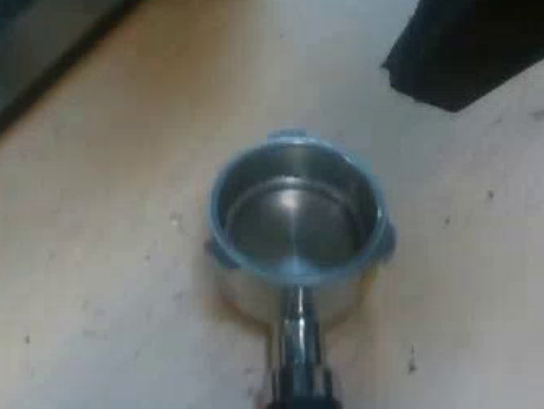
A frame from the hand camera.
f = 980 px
From this vantage point, how far off is the spot at pixel (307, 241)? In centimetres, please.
Answer:
34.7 cm
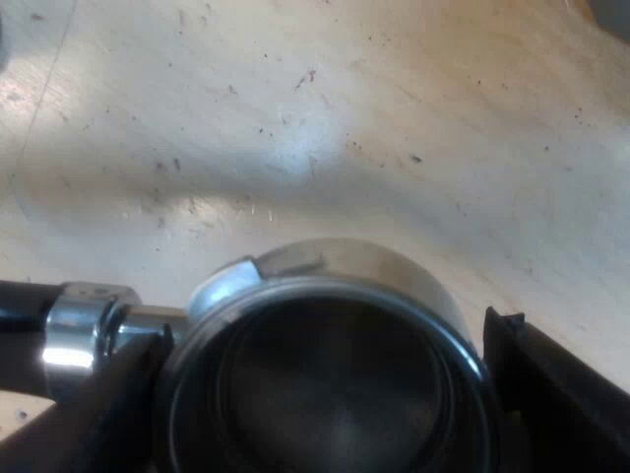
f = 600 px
From this vantage point, how far off is the spot at pixel (91, 136)? In centimetres, please.
Answer:
24.7 cm
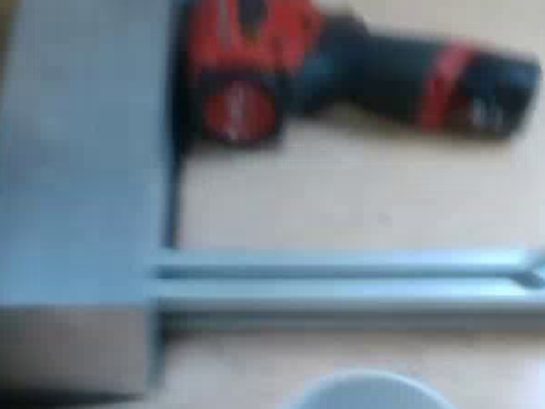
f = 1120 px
From this vantage point, how far off is the spot at pixel (538, 217)? In centimetres, please.
Answer:
59.1 cm
